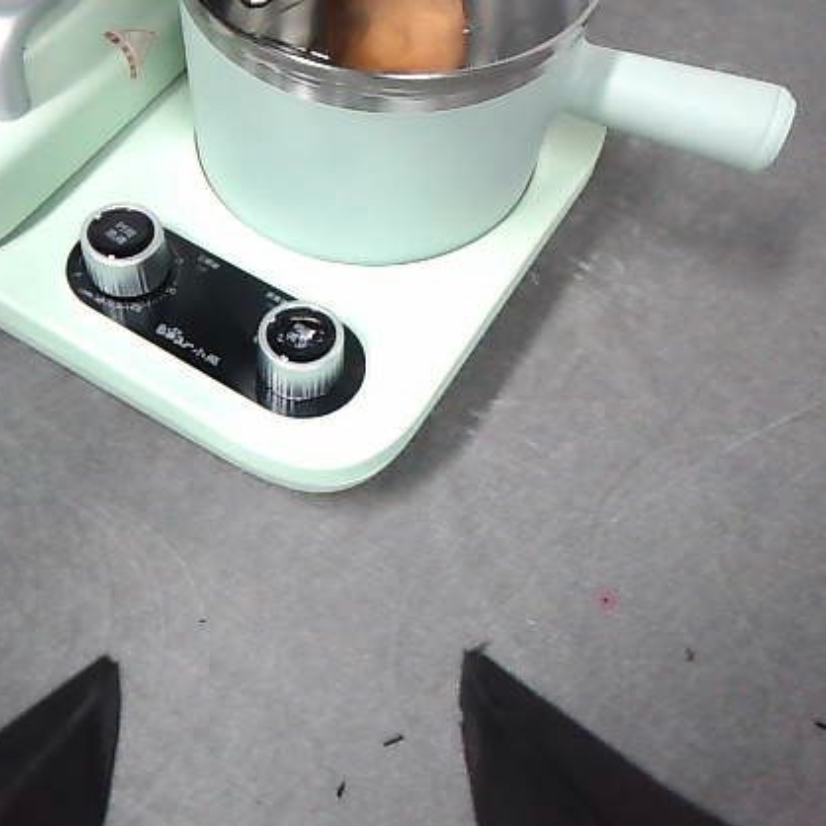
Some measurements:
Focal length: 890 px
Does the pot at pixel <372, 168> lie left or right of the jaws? right
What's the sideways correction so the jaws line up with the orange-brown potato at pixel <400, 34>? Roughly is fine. 4 centimeters right
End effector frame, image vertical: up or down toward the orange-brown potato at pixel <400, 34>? up
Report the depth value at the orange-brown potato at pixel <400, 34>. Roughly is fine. about 33 centimeters
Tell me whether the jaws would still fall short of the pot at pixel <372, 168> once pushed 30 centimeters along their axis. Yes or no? no
